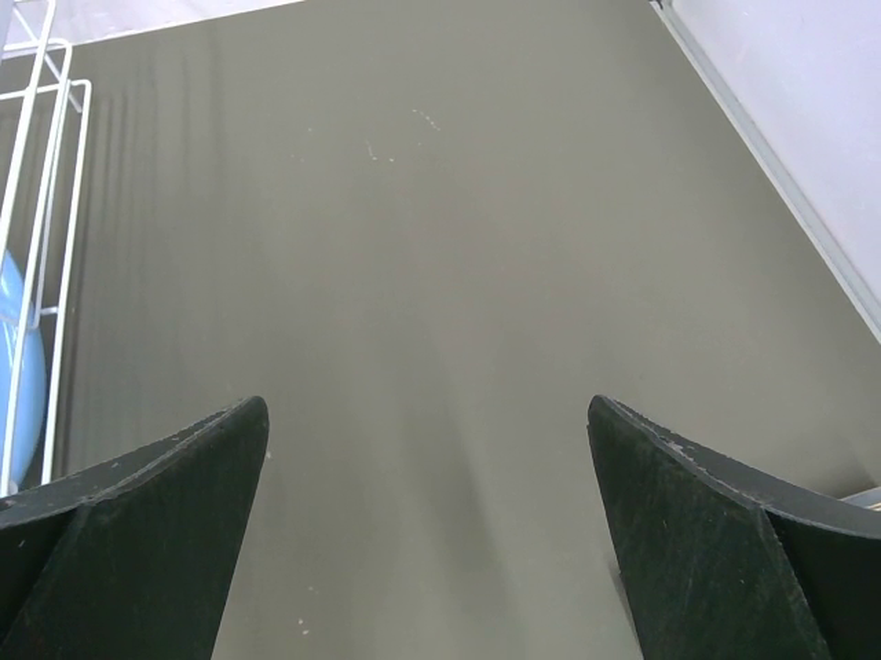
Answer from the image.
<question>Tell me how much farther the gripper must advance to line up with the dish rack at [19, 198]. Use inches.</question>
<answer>8.9</answer>
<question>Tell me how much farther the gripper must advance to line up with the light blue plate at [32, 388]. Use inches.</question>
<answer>3.3</answer>
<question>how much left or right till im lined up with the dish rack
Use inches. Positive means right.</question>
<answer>-11.1</answer>
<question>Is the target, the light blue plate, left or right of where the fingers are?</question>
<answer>left</answer>
